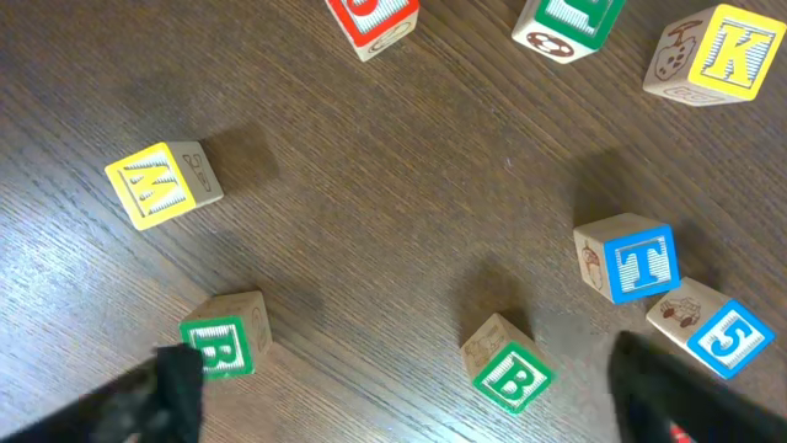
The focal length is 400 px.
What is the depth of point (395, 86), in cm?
19.1
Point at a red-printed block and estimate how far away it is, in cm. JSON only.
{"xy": [375, 20], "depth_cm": 15.6}
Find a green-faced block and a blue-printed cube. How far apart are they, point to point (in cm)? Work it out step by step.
Green-faced block: at (509, 373), depth ≈ 18.7 cm
Blue-printed cube: at (624, 244), depth ≈ 17.4 cm
Difference across the image ≈ 7.7 cm
Depth difference = 18.7 - 17.4 = 1.3 cm
Distance = √(difference across the image² + depth difference²) = √(7.7² + 1.3²) = 7.8 cm
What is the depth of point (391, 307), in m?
0.213
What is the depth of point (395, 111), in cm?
19.4
